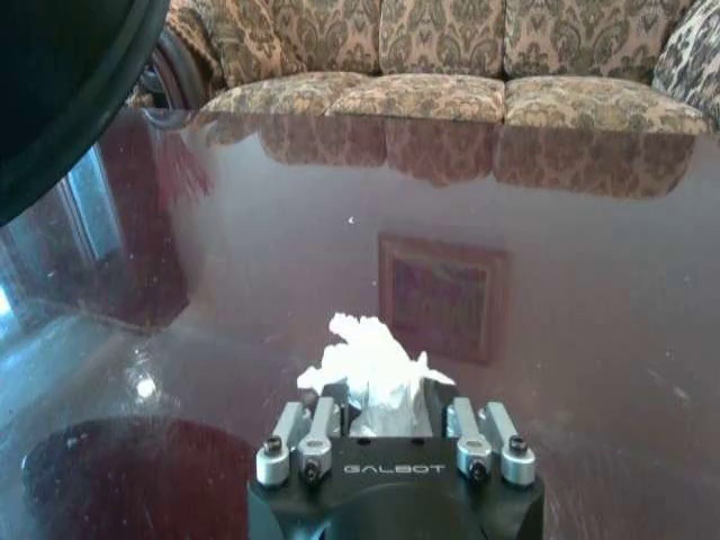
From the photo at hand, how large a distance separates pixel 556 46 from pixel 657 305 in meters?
1.392

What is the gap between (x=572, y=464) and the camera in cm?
18.4

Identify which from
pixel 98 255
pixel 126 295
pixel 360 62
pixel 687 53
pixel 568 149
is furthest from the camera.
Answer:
pixel 360 62

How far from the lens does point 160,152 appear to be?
0.730 meters

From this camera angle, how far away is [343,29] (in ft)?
5.432

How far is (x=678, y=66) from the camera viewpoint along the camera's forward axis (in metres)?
1.156

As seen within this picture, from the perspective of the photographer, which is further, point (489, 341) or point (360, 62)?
point (360, 62)

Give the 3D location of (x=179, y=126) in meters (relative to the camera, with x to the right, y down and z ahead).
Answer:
(-0.446, -0.273, 0.890)

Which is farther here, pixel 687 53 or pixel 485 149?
pixel 687 53

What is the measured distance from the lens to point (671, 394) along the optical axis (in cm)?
21.5

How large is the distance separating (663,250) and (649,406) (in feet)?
0.661

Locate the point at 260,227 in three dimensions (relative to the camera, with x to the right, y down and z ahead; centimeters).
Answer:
(-12.5, -4.4, 44.8)

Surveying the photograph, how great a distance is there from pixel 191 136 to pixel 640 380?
858 millimetres

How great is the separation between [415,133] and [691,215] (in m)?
0.454

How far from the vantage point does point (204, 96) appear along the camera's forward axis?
141.4cm

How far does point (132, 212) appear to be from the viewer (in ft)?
1.667

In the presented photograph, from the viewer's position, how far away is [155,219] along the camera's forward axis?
1.598 ft

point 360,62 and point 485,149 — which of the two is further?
point 360,62

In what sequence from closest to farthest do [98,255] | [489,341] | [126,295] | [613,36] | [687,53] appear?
[489,341], [126,295], [98,255], [687,53], [613,36]

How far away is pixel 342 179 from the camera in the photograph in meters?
0.562

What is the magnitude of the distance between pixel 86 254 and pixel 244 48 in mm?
1236

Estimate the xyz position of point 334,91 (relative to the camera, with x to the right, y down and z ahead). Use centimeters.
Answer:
(-10.3, -51.7, 136.9)

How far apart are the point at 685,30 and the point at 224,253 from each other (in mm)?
1560
